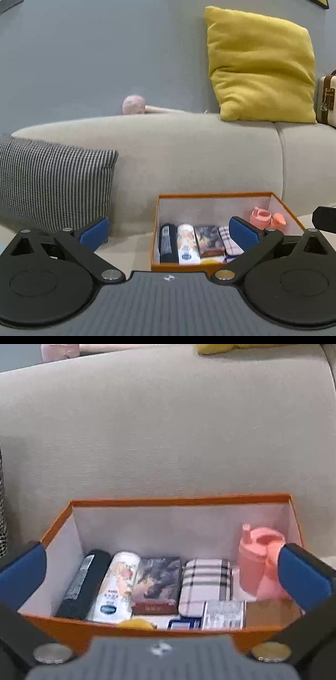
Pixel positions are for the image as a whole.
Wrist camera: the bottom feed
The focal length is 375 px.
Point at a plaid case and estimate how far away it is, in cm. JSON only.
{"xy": [206, 582], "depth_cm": 44.2}
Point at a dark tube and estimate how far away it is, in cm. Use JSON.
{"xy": [83, 585], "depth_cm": 44.8}
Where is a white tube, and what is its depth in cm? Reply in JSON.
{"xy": [115, 588], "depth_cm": 45.4}
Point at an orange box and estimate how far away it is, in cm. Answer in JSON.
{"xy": [185, 502], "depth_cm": 45.7}
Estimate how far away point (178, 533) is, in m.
0.474
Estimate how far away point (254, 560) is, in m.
0.407
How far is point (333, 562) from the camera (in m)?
0.491
